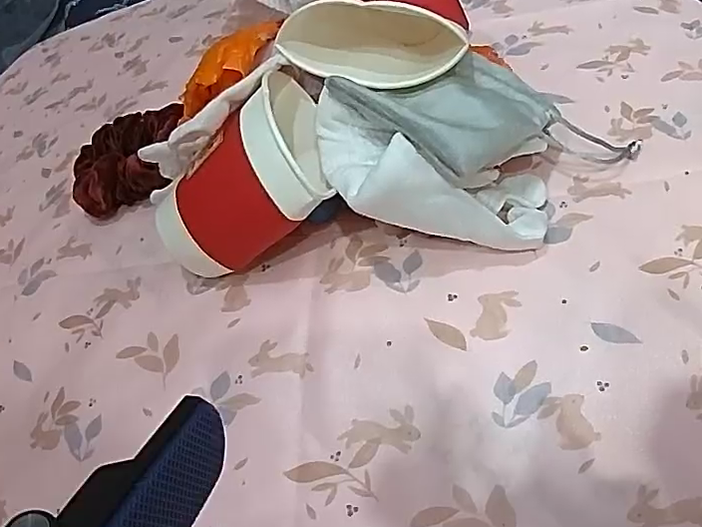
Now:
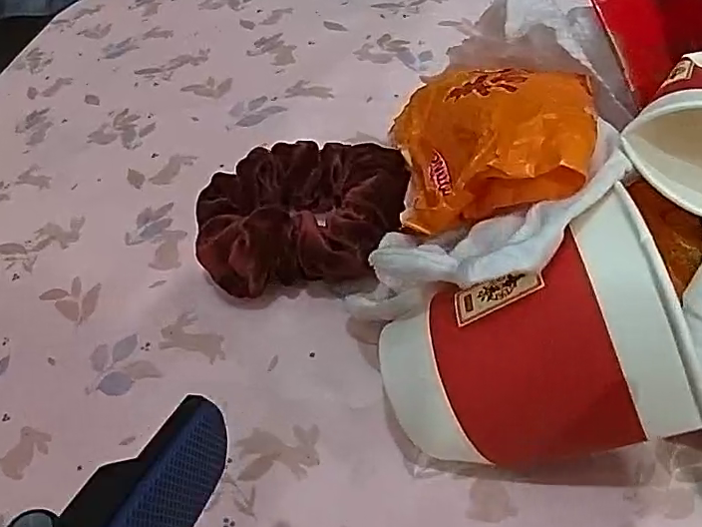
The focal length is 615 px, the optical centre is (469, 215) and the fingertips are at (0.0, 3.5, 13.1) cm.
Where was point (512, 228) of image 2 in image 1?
[202, 115]
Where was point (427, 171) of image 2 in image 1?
[185, 105]
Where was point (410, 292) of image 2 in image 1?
[171, 176]
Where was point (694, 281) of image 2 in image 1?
[320, 118]
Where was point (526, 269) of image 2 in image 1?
[199, 131]
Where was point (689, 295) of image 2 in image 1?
[317, 128]
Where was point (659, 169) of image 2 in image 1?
[310, 58]
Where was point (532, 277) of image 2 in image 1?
[207, 137]
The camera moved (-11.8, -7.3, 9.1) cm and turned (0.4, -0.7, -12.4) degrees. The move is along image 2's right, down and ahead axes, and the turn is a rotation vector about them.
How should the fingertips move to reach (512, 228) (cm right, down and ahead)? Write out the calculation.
In image 1: (202, 115)
Lens distortion: too large to triangulate
Depth ≈ 17.2 cm
Right of the camera = (x - centre x) · depth / focal length = (512 - 469) · 17.2 / 615 = 1.2 cm
Down from the camera = (y - centre y) · depth / focal length = (228 - 215) · 17.2 / 615 = 0.4 cm
From the fingertips = (right, down, depth) - fingertips = (1.2, 0.4, 17.2) - (0.0, 3.5, 13.1) = (1.2, -3.1, 4.1) cm
Would the fingertips close on that exact spot? no
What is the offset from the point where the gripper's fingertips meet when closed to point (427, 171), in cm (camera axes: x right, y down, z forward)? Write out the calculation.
In image 1: (185, 105)
Lens distortion: too large to triangulate
Depth ≈ 21.5 cm
Right of the camera = (x - centre x) · depth / focal length = (427 - 469) · 21.5 / 615 = -1.5 cm
Down from the camera = (y - centre y) · depth / focal length = (171 - 215) · 21.5 / 615 = -1.5 cm
From the fingertips = (right, down, depth) - fingertips = (-1.5, -1.5, 21.5) - (0.0, 3.5, 13.1) = (-1.5, -5.0, 8.4) cm
Would the fingertips close on that exact spot? no
